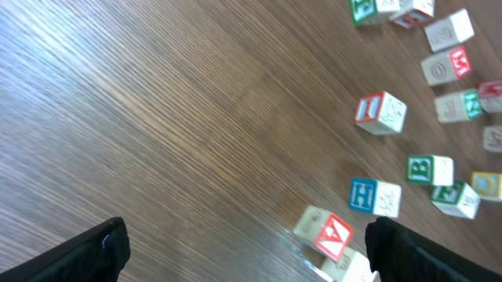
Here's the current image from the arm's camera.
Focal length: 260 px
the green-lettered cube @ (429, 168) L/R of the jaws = right
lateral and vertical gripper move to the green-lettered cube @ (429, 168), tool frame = 18.1 centimeters right and 6.4 centimeters down
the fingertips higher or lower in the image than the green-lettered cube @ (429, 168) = lower
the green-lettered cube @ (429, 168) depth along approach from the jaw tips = 14.8 centimeters
